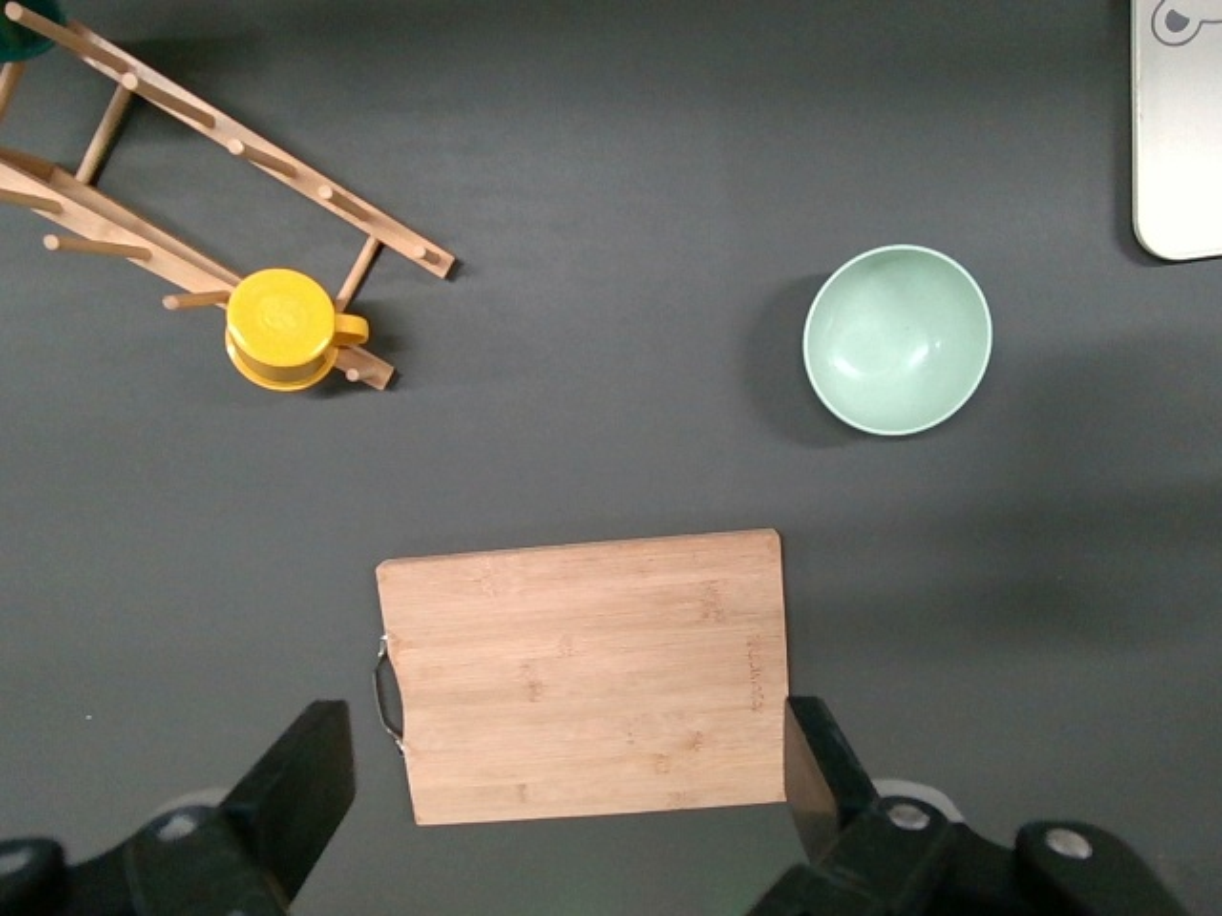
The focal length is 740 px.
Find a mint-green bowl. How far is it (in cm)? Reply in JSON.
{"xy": [898, 338], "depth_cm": 57.0}
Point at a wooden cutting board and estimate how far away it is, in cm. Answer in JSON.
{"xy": [579, 678], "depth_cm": 61.9}
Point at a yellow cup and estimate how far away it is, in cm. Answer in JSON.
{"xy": [287, 333], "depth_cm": 48.7}
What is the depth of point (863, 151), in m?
0.56
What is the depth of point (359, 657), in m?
0.63
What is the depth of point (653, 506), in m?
0.61
